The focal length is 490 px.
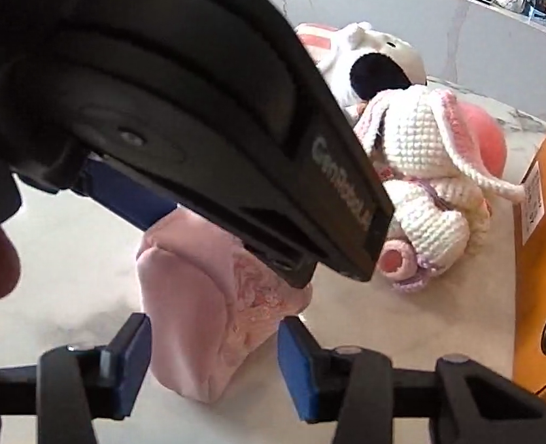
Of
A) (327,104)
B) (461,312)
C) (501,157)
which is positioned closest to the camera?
(327,104)

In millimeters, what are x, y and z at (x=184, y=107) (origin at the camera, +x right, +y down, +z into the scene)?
(-12, -15, 64)

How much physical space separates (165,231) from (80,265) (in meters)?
0.119

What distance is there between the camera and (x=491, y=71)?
138.8cm

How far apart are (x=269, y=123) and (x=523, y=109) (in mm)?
1622

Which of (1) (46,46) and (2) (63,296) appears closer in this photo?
(1) (46,46)

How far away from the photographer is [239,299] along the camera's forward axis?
0.610ft

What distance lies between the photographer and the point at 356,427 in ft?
0.230

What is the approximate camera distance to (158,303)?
181mm

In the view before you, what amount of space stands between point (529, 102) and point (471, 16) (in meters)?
0.343

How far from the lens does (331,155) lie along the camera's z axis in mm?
88

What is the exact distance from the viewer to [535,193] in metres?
0.329

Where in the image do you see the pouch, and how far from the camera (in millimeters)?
(219, 326), 184 millimeters

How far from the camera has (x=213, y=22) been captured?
6.1 cm

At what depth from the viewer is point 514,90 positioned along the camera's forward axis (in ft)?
4.591

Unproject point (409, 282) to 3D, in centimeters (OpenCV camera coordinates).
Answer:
(8.1, 3.5, 28.1)

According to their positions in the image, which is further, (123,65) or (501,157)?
(501,157)

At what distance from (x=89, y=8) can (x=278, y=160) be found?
0.121 ft
